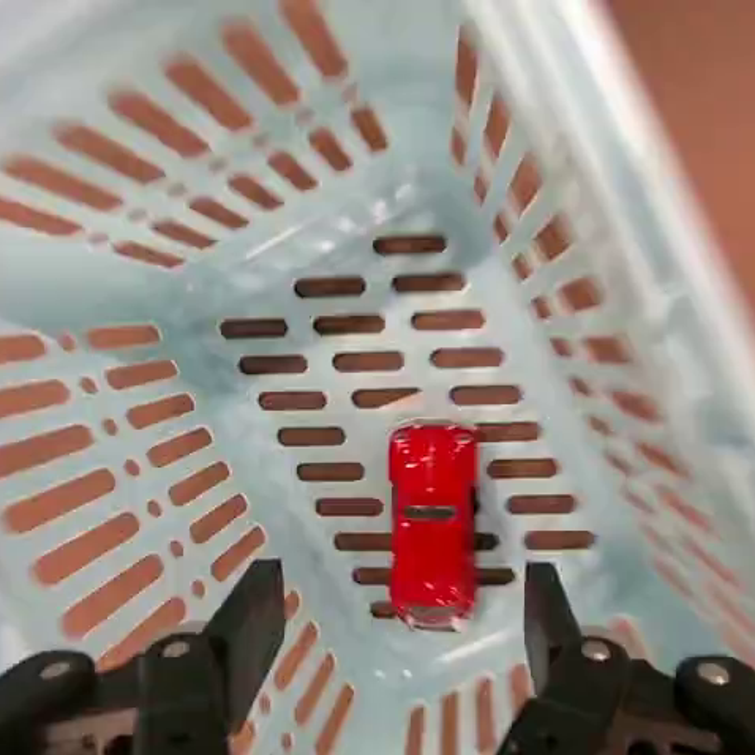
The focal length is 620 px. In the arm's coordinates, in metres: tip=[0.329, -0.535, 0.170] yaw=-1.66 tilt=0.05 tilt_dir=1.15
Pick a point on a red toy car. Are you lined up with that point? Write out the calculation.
Red toy car: at (433, 454)
Where the gripper would land: (442, 456)
Gap right in the picture ≈ -0.005 m
Gap up in the picture ≈ 0.001 m
Picture right, in the arm's axes = (cos(yaw), sin(yaw)) = (cos(-1.66), sin(-1.66)) = (-0.089, -0.996)
Picture up, in the arm's axes = (-sin(yaw), cos(yaw)) = (0.996, -0.089)
Move = gap right * picture right + gap up * picture up = -0.005 * (-0.089, -0.996) + 0.001 * (0.996, -0.089) = (0.001, 0.005) m
New position = tip + move = (0.329, -0.535) + (0.001, 0.005) = (0.330, -0.530) m
Distance to move = sqrt(0.001^2 + 0.005^2) = 0.005 m
Lined up (within 0.02 m)? 0.005 < 0.02, so yes
